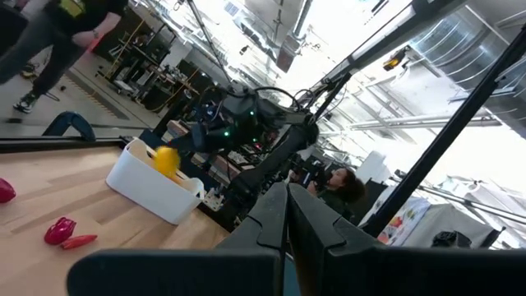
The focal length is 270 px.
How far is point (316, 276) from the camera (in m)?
0.068
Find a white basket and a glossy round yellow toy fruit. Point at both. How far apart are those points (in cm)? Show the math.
White basket: at (134, 179), depth ~ 53.2 cm
Glossy round yellow toy fruit: at (167, 157), depth ~ 55.0 cm
Gap in the image plane ~ 7.4 cm
Depth gap = 55.0 - 53.2 = 1.8 cm
Straight-line distance = sqrt(gap in the image plane**2 + depth gap**2) = sqrt(7.4**2 + 1.8**2) = 7.6 cm
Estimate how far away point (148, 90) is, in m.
4.962
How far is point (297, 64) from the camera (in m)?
4.925
